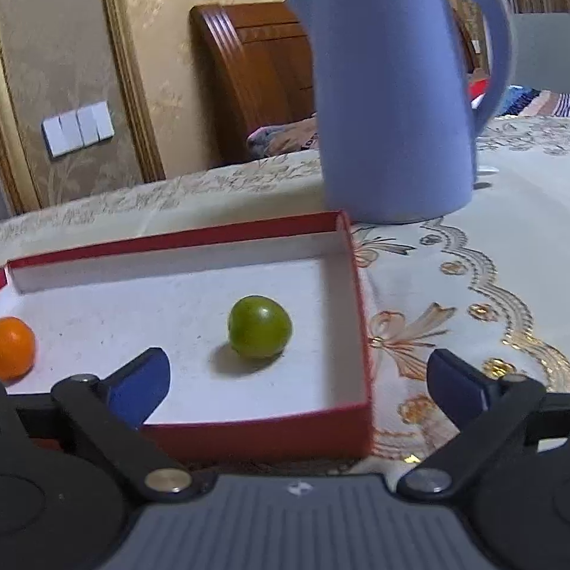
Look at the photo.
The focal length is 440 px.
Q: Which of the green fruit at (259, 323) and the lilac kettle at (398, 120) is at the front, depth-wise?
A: green fruit
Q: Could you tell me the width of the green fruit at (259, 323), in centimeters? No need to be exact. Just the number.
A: 3
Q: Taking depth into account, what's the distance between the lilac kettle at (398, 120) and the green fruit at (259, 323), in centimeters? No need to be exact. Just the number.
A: 21
